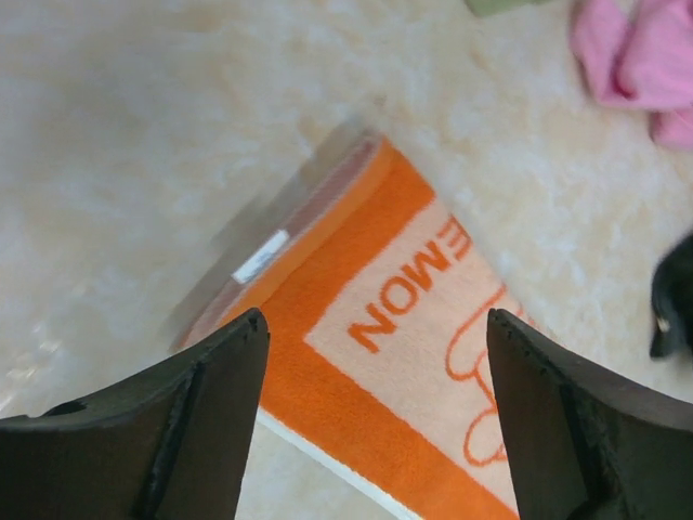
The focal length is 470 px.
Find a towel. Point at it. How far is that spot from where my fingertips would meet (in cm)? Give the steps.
Where the fingertips would meet: pixel (377, 320), depth: about 14.9 cm
Towel: pixel (374, 287), depth: about 29.4 cm
Ahead = object depth - fingertip depth = 29.4 - 14.9 = 14.5 cm
Right of the fingertips: about -0.2 cm
Down from the fingertips: about -0.2 cm
Distance = sqrt(ahead^2 + right^2 + down^2) = sqrt(14.5^2 + (-0.2)^2 + (-0.2)^2) = 14.5 cm
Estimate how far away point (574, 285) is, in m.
0.399
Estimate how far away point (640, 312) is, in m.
0.453
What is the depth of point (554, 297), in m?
0.390
